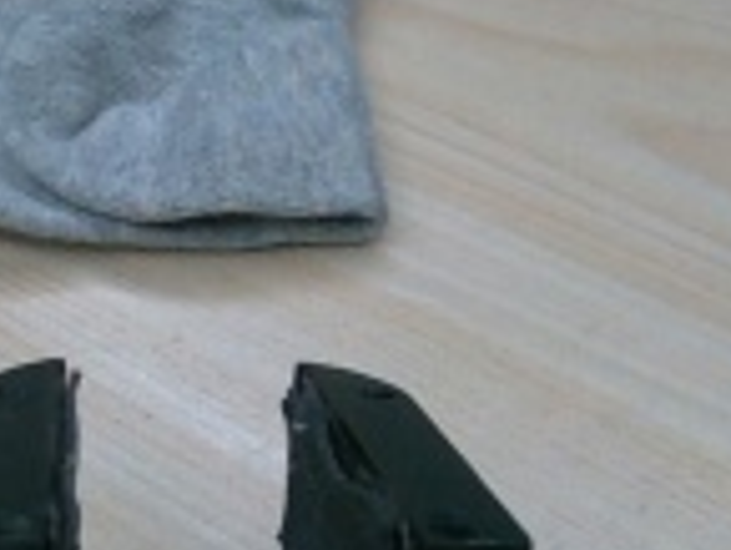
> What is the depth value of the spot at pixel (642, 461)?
About 167 millimeters.
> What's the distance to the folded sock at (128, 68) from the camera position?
About 197 millimeters from the camera.
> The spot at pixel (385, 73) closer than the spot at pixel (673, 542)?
no
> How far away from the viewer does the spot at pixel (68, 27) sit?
The depth is 193 millimeters.
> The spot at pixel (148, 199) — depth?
It's 176 millimeters away.
